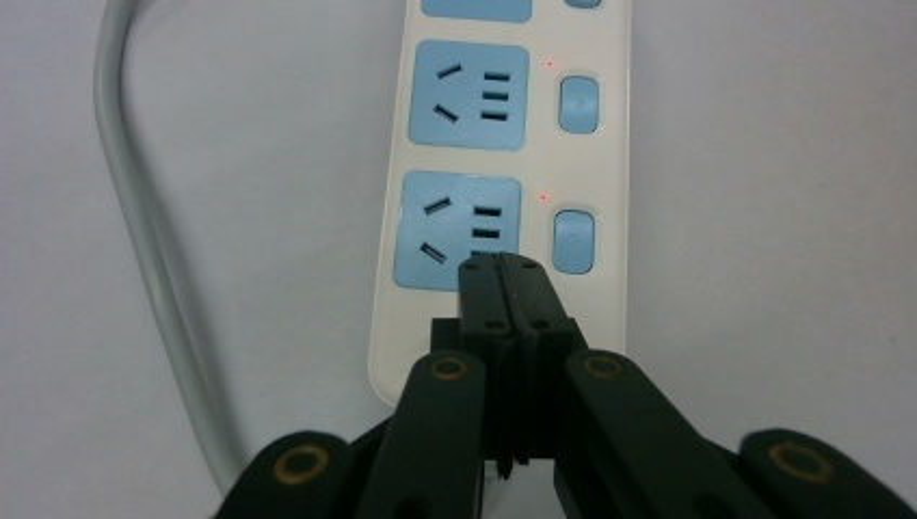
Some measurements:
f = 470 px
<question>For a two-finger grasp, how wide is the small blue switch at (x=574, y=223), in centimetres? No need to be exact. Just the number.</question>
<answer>1</answer>
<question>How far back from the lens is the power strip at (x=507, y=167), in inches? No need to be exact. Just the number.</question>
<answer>5</answer>
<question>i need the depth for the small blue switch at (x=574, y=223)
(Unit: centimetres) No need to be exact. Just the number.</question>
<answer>13</answer>
